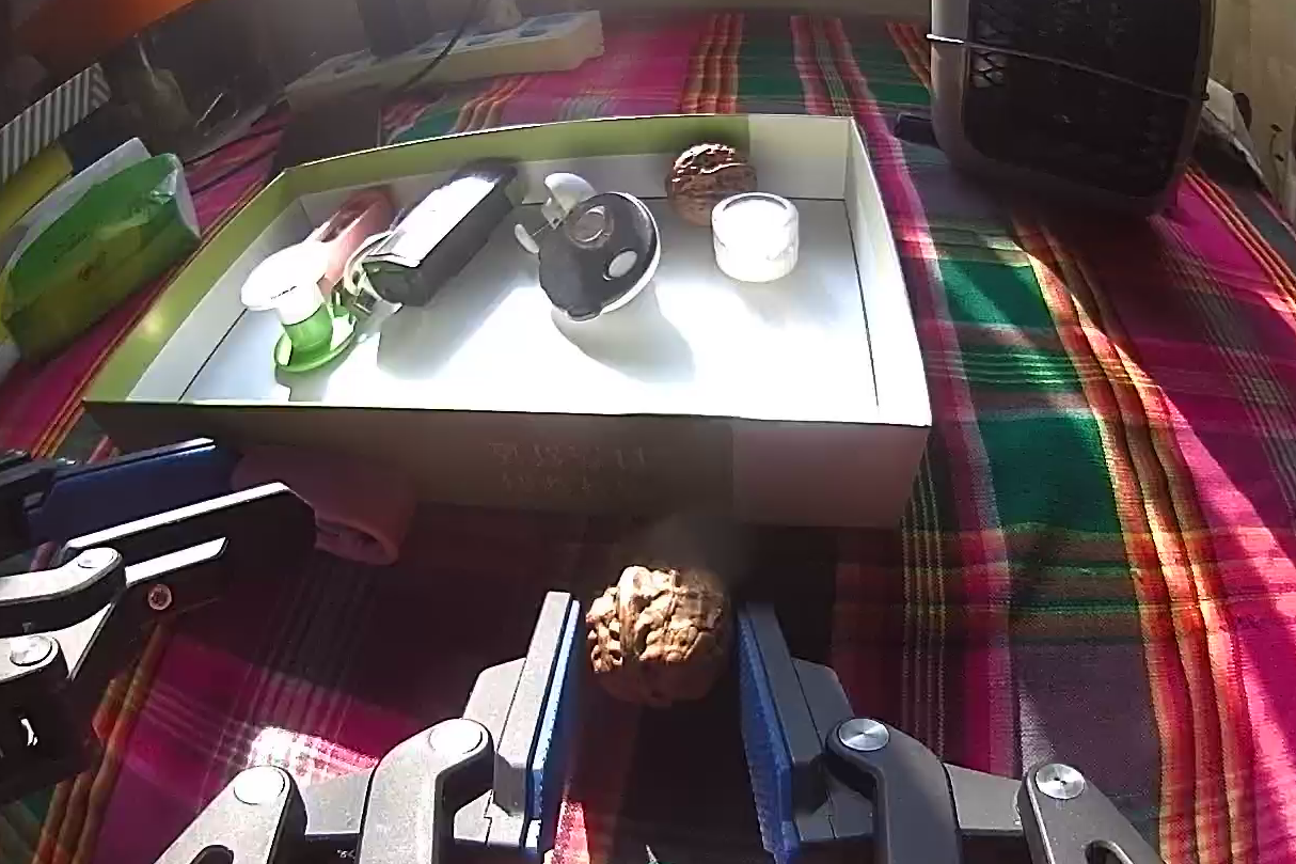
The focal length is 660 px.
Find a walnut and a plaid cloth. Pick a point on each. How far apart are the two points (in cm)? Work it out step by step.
Walnut: pixel (663, 624), depth ≈ 10.7 cm
Plaid cloth: pixel (1185, 556), depth ≈ 12.3 cm
Difference across the image ≈ 13.2 cm
Depth difference = 12.3 − 10.7 = 1.6 cm
Total distance = √(difference across the image² + depth difference²) = √(13.2² + 1.6²) = 13.3 cm
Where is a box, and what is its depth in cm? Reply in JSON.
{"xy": [468, 382], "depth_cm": 18.6}
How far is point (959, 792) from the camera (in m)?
0.07
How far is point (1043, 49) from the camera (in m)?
0.18
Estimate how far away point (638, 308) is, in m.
0.20
